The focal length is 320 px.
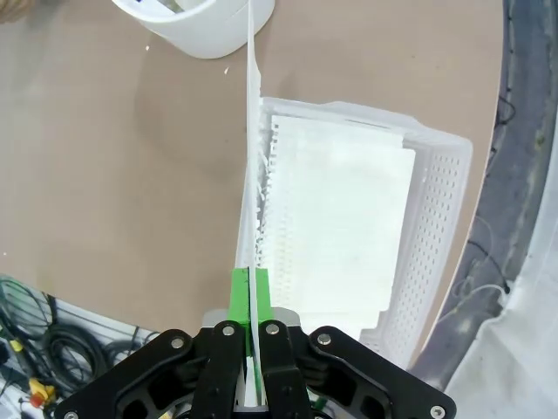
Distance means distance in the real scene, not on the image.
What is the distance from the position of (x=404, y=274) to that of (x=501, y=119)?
4.106 ft

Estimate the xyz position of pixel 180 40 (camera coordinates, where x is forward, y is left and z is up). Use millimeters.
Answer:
(247, 90, 160)

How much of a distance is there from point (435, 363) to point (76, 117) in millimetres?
1736

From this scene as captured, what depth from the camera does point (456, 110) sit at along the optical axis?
32.5cm

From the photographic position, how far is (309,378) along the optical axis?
100 mm

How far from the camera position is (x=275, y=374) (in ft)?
0.273

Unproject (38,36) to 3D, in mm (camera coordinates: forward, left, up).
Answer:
(311, 355, 267)

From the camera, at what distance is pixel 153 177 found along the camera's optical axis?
35.8cm

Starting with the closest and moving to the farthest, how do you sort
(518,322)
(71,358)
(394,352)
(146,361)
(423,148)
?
(146,361) < (423,148) < (394,352) < (71,358) < (518,322)

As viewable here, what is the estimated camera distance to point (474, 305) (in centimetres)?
129.9

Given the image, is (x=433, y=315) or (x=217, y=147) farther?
(x=433, y=315)

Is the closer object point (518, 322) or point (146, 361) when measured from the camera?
point (146, 361)

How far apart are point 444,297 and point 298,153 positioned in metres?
0.274

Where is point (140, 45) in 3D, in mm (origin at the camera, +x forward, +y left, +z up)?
(319, 168, 208)

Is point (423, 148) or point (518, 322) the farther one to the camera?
point (518, 322)

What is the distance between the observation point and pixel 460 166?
272mm

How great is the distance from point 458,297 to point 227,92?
1.407 meters

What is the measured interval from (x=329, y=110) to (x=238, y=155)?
0.124 m

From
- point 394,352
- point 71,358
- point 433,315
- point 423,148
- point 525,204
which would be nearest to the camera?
point 423,148

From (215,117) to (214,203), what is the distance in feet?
0.326

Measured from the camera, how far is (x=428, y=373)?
139.9cm

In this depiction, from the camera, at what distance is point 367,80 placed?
1.058 ft

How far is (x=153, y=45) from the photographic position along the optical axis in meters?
0.319
